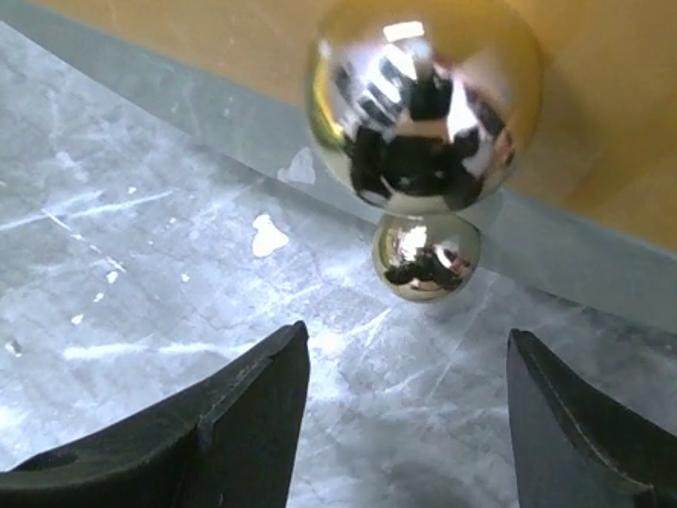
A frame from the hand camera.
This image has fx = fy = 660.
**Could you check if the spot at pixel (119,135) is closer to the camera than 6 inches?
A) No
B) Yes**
A

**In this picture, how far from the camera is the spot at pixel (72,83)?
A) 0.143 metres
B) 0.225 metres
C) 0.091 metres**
B

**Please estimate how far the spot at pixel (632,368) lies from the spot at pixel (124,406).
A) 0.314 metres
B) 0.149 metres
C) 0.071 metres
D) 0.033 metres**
B

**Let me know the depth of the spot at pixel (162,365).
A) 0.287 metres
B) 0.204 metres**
B

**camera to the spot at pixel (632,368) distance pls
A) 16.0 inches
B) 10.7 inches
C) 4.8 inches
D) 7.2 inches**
D

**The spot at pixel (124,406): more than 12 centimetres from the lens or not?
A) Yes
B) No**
A

